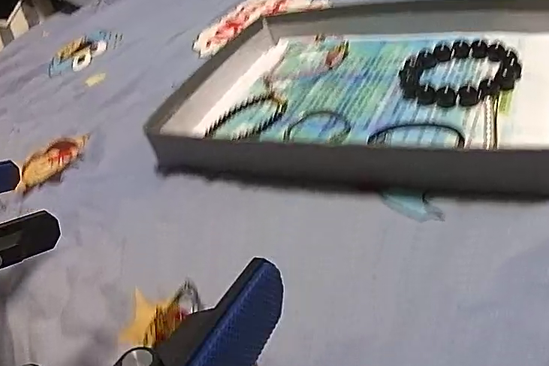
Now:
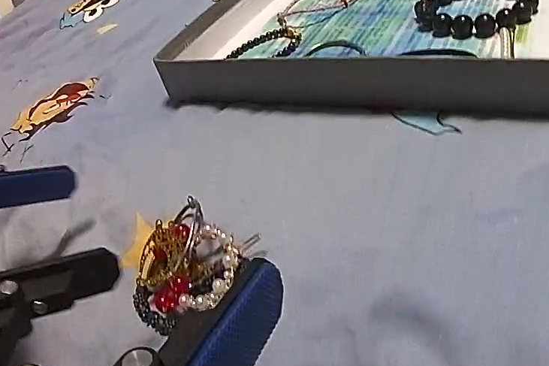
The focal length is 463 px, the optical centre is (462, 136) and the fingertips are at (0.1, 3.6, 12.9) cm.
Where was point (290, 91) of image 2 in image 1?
[278, 168]
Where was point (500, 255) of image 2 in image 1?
[482, 347]
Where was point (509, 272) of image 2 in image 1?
[491, 363]
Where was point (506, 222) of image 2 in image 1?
[487, 314]
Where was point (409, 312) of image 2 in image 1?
out of view
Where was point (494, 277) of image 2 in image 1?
out of view
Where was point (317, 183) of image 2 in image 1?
[307, 268]
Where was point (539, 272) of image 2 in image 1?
[519, 363]
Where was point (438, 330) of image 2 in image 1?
out of view
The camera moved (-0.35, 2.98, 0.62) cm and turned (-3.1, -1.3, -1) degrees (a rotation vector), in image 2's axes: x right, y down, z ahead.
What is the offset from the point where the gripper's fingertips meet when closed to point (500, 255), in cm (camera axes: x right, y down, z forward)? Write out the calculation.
Match in image 1: (482, 347)
Lens distortion: too large to triangulate
Depth by eye ≈ 16.6 cm
Right of the camera = (x - centre x) · depth / focal length = (500 - 462) · 16.6 / 463 = 1.4 cm
Down from the camera = (y - centre y) · depth / focal length = (255 - 136) · 16.6 / 463 = 4.3 cm
From the fingertips = (right, down, depth) - fingertips = (1.4, 4.3, 16.6) - (0.1, 3.6, 12.9) = (1.3, 0.7, 3.7) cm
Between the fingers? no
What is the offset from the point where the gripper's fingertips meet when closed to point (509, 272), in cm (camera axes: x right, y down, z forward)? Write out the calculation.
Match in image 1: (491, 363)
Lens distortion: too large to triangulate
Depth by eye ≈ 15.9 cm
Right of the camera ≈ 1.7 cm
Down from the camera ≈ 4.8 cm
From the fingertips = (right, down, depth) - fingertips = (1.7, 4.8, 15.9) - (0.1, 3.6, 12.9) = (1.6, 1.2, 3.0) cm
Between the fingers? no
